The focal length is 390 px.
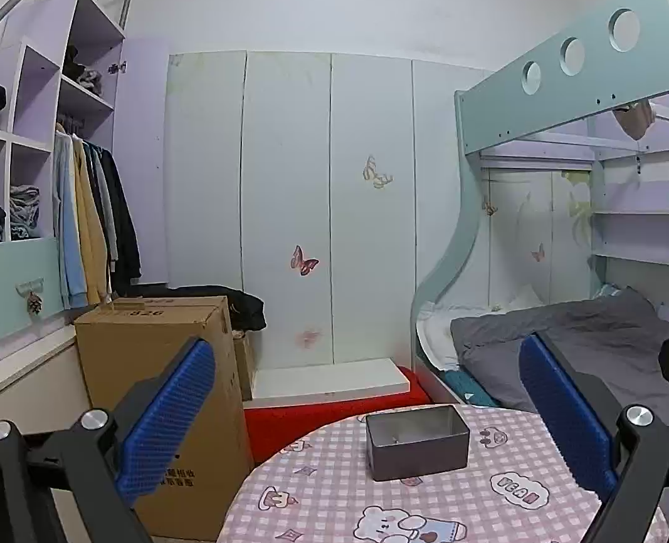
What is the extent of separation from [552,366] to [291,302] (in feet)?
5.465

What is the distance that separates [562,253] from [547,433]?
1.632m

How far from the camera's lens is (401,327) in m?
1.816

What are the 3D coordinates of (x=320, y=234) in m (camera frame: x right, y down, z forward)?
(-0.061, -0.163, 1.709)

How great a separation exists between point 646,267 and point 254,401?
6.520ft

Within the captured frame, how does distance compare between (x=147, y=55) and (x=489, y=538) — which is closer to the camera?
(x=489, y=538)

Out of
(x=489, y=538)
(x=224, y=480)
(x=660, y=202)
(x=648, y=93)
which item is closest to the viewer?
(x=489, y=538)

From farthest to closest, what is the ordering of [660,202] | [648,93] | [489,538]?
[660,202] > [648,93] > [489,538]

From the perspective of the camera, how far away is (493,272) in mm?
1830

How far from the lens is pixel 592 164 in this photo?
1.807 metres

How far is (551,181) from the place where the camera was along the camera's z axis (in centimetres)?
180.7

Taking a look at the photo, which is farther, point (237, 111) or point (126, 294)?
point (237, 111)

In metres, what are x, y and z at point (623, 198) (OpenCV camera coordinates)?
(1.543, -0.350, 1.637)

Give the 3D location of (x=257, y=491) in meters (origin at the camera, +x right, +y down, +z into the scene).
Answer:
(-0.115, 0.318, 0.485)

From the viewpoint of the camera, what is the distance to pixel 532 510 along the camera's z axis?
0.383 meters

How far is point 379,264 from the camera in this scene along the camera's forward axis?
1.760 m

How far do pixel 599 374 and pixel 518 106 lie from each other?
99.8 cm

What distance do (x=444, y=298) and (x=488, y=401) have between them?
0.689 m

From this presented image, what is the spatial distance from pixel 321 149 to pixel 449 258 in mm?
782

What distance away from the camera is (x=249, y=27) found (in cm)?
155.0

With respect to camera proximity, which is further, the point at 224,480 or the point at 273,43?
the point at 273,43

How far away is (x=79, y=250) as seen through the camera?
1.068 m

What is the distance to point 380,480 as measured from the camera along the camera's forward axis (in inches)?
19.84
